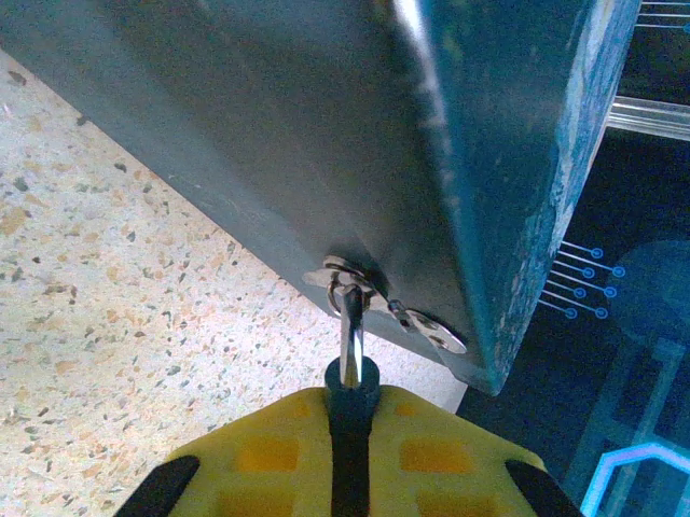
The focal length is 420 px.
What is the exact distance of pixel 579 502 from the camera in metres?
0.594

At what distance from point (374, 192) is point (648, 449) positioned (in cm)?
73.4

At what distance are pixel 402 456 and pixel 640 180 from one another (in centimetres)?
81.5

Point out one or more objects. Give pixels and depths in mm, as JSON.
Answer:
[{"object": "small dark padlock", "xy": [353, 379], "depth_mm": 79}, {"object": "painted tin", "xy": [325, 129], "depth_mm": 47}, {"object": "thin flat silvery key", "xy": [437, 331], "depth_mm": 89}]

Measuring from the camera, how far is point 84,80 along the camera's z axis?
68 mm

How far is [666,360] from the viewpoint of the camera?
0.609m

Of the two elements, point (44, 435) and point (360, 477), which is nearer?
point (360, 477)

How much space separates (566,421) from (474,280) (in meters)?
0.696

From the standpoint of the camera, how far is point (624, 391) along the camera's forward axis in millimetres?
616

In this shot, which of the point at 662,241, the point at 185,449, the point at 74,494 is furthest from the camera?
the point at 662,241

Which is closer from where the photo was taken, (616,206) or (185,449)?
(185,449)

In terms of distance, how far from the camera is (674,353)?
1.995 ft

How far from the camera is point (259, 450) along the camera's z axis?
69 mm

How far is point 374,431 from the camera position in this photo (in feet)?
0.232

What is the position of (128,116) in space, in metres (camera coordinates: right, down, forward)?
(-0.038, -0.025, 0.074)

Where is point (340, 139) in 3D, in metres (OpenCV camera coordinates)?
(-0.001, -0.013, 0.047)

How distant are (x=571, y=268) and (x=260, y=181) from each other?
743 millimetres

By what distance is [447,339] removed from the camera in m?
0.091
